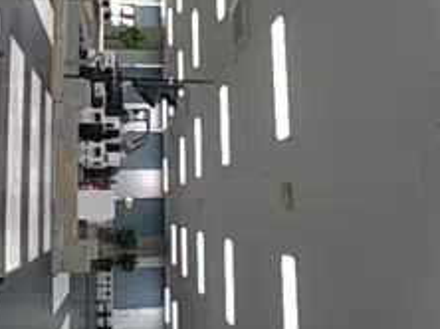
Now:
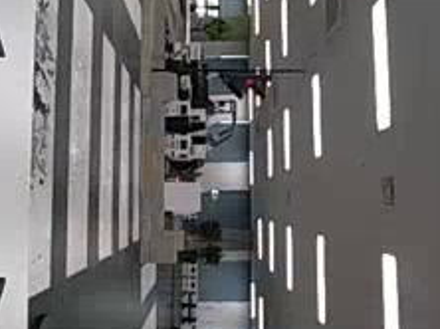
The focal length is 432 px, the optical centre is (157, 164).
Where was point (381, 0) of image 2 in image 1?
[280, 19]
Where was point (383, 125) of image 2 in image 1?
[282, 136]
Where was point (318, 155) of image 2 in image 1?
[226, 163]
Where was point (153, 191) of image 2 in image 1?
[66, 199]
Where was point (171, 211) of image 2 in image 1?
[85, 219]
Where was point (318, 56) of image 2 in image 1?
[226, 68]
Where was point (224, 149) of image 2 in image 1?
[139, 157]
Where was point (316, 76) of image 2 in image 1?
[224, 87]
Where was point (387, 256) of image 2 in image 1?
[286, 258]
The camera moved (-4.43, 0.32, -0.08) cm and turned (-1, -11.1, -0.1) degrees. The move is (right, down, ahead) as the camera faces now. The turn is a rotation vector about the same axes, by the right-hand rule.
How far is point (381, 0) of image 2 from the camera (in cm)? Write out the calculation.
Same point in image 1: (280, 19)
Lens distortion: small
Corrected for the turn = (280, 19) rotated by (1, 11.1, 0.1) degrees = (378, -1)
Disparity in x = 378 - 381 = -3 px, too small to triangulate
Depth ≈ 407.0 cm
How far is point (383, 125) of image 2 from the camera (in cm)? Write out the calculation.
Same point in image 1: (282, 136)
Lens distortion: small
Corrected for the turn = (282, 136) rotated by (1, 11.1, 0.1) degrees = (380, 126)
Disparity in x = 380 - 383 = -3 px, too small to triangulate
Depth ≈ 401.7 cm
